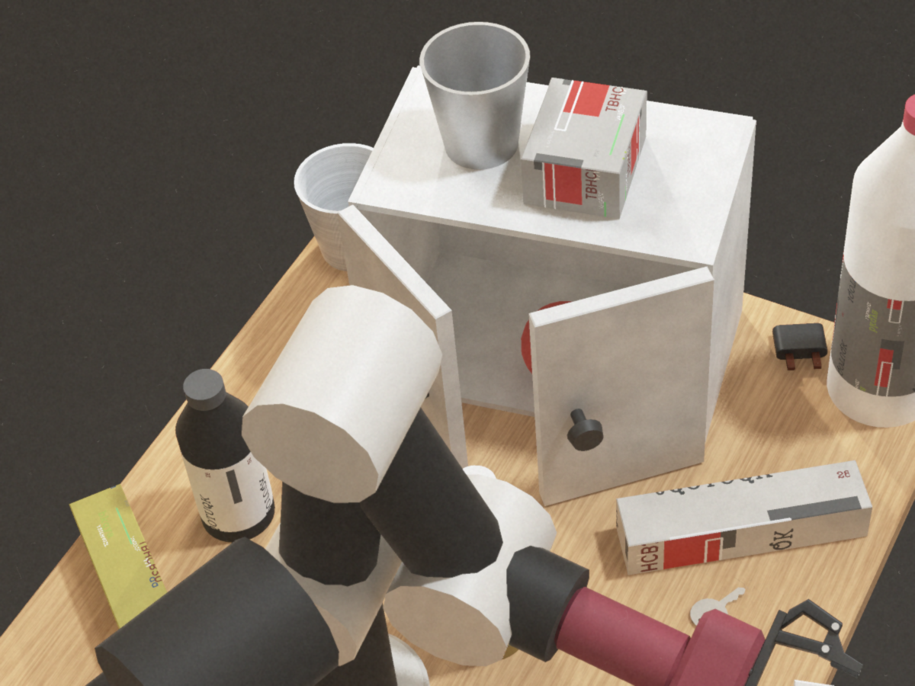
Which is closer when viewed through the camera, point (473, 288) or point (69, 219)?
point (473, 288)

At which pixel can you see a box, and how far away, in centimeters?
[584, 148], 135.0 centimeters

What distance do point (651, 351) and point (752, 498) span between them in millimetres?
151

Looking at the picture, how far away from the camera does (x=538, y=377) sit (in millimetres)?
1347

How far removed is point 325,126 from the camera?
3.108 metres

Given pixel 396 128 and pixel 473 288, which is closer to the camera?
pixel 396 128

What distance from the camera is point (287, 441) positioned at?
102.5 centimetres

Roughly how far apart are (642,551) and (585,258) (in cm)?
31.0

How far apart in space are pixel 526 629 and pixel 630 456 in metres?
0.327

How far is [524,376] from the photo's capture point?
1.554m

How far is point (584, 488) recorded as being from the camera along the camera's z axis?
4.814 feet

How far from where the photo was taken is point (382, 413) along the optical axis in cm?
101.3

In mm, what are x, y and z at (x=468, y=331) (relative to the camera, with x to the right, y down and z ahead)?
(10, -10, 1591)

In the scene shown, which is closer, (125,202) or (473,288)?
(473,288)

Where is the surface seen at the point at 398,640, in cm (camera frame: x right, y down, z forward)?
(-4.4, 22.1, 136.1)

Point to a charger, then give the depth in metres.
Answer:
[800, 343], 1.547 metres

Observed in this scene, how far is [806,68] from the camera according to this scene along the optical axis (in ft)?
10.235

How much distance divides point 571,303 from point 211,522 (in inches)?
13.97

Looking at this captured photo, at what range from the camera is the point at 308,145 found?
3.080m
